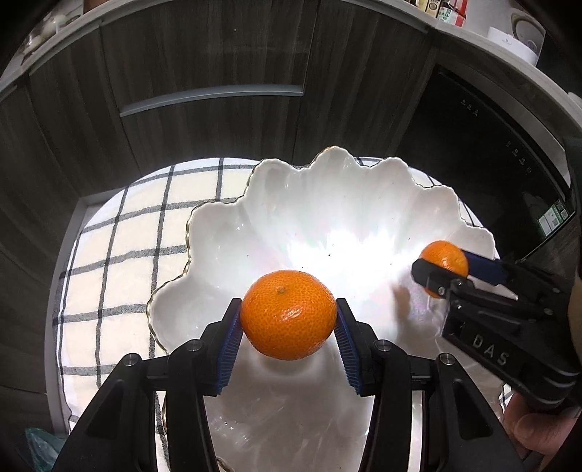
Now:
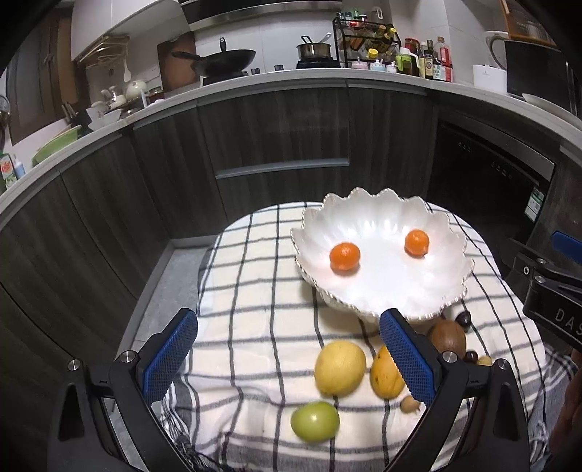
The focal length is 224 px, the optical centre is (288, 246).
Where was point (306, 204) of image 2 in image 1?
[222, 164]
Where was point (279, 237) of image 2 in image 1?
[161, 249]
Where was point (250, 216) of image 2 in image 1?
[123, 194]
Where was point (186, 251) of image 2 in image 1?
[97, 208]
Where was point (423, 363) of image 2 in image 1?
on the gripper
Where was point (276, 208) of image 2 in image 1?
[169, 172]
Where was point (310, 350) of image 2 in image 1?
out of view
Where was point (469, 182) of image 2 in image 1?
[463, 150]
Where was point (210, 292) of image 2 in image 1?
[71, 375]
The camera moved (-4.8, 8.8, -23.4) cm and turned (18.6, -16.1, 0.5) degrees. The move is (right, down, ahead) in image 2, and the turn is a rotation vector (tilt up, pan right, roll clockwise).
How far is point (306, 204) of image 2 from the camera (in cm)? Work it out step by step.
Match in image 1: (222, 164)
Lens distortion: too large to triangulate
Estimated depth: about 52.5 cm
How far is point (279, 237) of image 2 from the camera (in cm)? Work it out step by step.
Match in image 1: (161, 249)
Lens distortion: too large to triangulate
Estimated depth: about 44.2 cm
